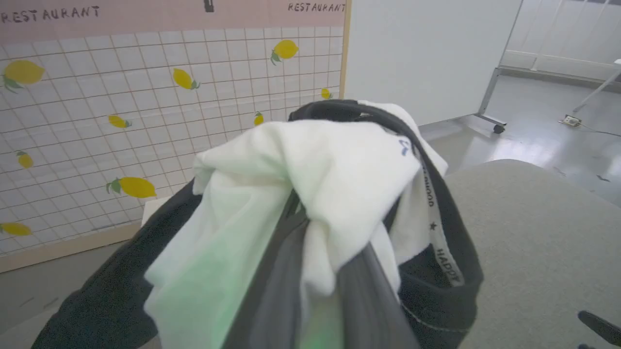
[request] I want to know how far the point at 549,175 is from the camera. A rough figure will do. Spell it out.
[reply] fifty-five centimetres
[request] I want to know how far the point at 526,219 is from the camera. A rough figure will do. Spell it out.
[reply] forty-two centimetres
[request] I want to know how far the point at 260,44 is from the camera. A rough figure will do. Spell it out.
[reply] sixty-four centimetres
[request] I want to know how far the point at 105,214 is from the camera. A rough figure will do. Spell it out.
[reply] seventy-one centimetres
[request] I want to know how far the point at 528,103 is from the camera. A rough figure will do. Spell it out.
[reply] one hundred seventy-seven centimetres
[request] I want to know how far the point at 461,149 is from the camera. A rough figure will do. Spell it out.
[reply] one hundred twenty-seven centimetres
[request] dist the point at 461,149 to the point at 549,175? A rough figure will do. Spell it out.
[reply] seventy-seven centimetres
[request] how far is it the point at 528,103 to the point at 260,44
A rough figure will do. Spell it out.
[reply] two hundred fifteen centimetres
